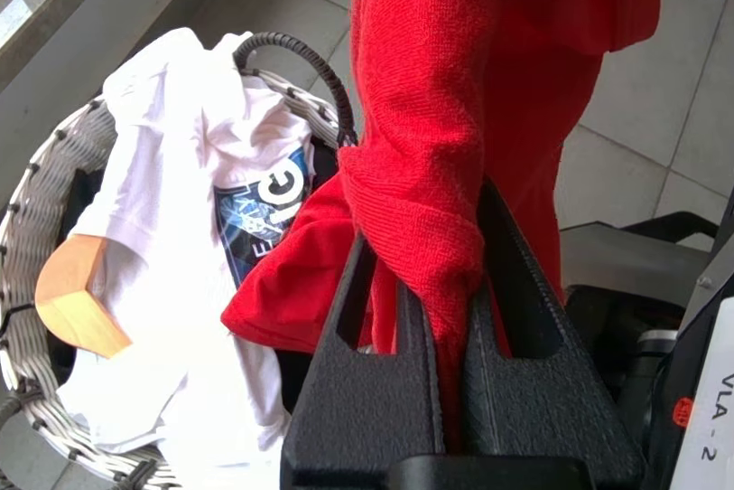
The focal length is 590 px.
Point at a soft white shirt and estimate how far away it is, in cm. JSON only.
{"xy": [180, 170], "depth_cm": 54.9}
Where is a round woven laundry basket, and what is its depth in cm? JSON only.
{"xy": [27, 233], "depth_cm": 54.1}
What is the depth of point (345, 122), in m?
0.556
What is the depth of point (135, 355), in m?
0.496
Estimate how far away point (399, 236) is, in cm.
9.1
